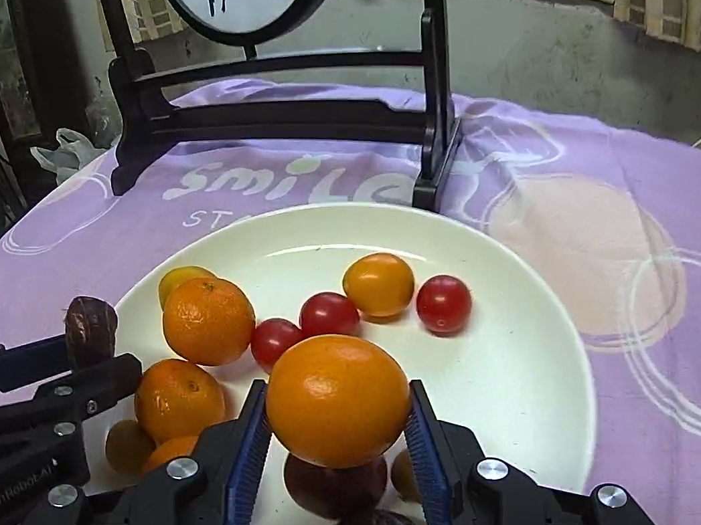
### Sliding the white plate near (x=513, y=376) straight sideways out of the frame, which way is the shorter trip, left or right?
Right.

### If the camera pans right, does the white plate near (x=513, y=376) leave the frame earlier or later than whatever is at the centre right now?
Later.

